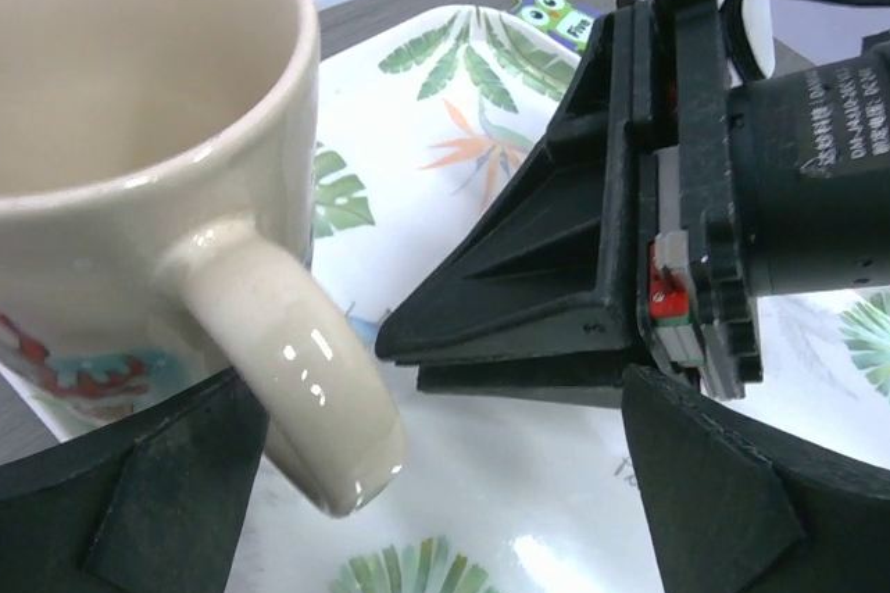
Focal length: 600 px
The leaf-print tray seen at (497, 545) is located 8.1 cm from the end effector's fingertips.
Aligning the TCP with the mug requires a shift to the left.
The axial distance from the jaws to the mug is 5.7 cm.
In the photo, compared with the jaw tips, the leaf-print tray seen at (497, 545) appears lower.
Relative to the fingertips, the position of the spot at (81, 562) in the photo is lower.
